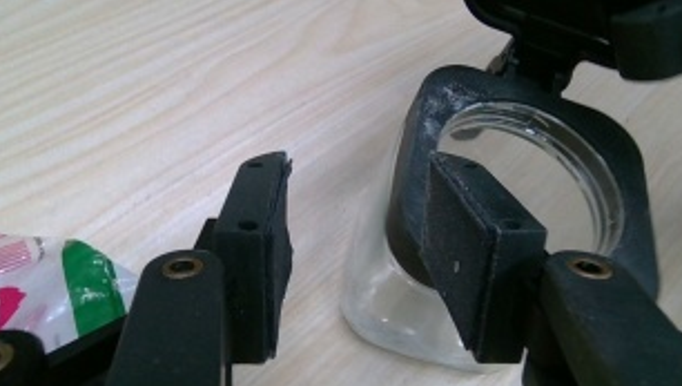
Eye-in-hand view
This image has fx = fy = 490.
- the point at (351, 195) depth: 8.8 in
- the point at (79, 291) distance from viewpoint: 4.7 in
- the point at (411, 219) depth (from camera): 5.5 in
